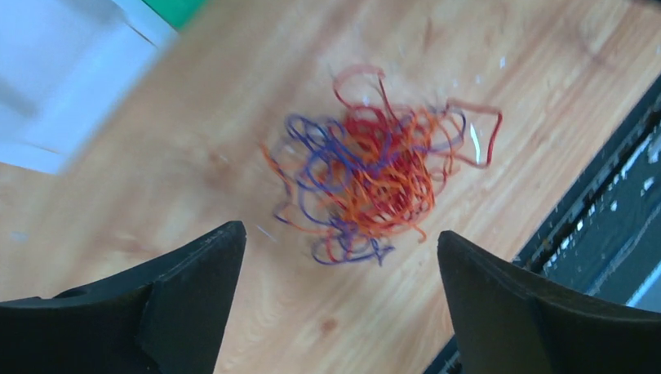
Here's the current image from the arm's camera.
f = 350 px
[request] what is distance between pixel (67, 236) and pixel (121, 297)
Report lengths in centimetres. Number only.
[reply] 24.7
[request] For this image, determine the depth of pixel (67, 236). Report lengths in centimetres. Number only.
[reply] 26.4
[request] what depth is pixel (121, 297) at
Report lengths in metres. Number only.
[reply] 0.071
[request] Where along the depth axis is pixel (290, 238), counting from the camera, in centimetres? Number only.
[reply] 29.5
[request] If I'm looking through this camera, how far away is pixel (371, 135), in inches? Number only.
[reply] 11.2
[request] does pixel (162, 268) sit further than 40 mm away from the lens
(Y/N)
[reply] Y.
